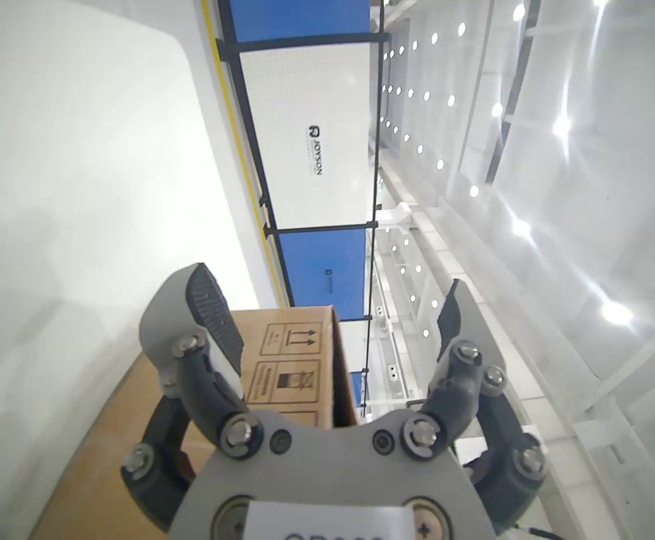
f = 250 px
Which is farther away in this picture, the surface at (570,502) or the surface at (437,14)? -> the surface at (437,14)
Report the point-to-point distance between the surface at (435,189) and the surface at (437,14). Roughly is fine. -> 738 cm
What distance separates the surface at (266,242) from the camera? Roughly is fine. -> 254 cm
